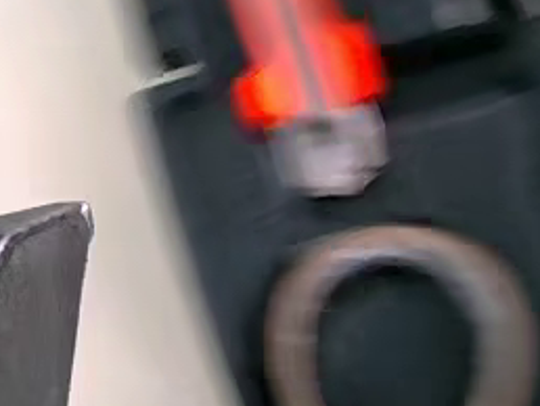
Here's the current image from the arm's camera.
Give me the direct distance from the surface at (390, 51) to the surface at (384, 390). 76 millimeters
Who's farther from the camera here, the surface at (507, 394) or the surface at (91, 24)? the surface at (91, 24)
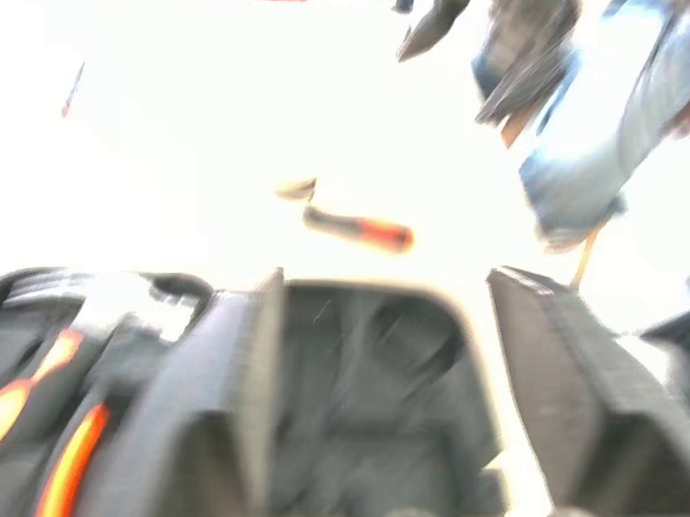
Give me the direct distance from the surface at (60, 355) to the surface at (132, 301). 44 millimeters
Who's farther from the camera here, the surface at (575, 343) or the surface at (60, 355)? the surface at (60, 355)
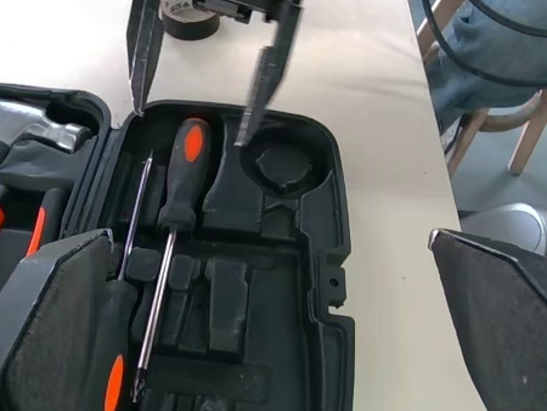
Give me the direct distance from the surface at (396, 95) to the surface at (316, 405). 233 millimeters
Who's farther from the camera here, the surface at (140, 286) or the surface at (396, 95)? the surface at (396, 95)
